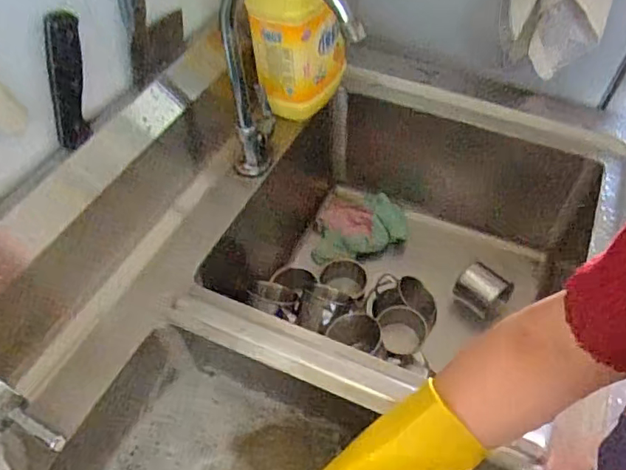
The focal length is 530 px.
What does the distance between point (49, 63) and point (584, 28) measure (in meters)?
0.680

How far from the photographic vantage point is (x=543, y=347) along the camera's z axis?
1.282 ft

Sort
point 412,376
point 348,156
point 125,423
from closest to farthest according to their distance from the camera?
1. point 412,376
2. point 125,423
3. point 348,156

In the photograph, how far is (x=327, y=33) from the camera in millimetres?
744

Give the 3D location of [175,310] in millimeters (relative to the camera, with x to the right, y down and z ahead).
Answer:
(-149, 83, 595)

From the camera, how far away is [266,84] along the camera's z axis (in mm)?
751

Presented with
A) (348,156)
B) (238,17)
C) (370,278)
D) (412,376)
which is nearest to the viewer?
(412,376)

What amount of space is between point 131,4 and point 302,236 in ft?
1.612

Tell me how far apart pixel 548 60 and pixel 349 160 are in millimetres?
397

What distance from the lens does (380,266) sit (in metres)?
0.903

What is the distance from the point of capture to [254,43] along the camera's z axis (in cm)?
72.7

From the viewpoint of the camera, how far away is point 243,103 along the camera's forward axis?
70.2 centimetres

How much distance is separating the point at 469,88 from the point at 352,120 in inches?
8.80

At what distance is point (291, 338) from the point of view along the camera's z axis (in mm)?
565

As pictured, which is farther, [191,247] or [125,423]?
[191,247]

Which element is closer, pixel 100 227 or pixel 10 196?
pixel 10 196

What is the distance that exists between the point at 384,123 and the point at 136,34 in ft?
1.435

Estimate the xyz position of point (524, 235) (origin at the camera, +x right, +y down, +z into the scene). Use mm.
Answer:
(375, 1, 906)

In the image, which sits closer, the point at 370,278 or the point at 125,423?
the point at 125,423

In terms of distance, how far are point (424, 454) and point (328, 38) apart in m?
0.571

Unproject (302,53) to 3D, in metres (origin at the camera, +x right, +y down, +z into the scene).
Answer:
(-0.013, -0.247, 0.719)

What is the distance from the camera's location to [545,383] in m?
0.398

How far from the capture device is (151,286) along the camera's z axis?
823 mm
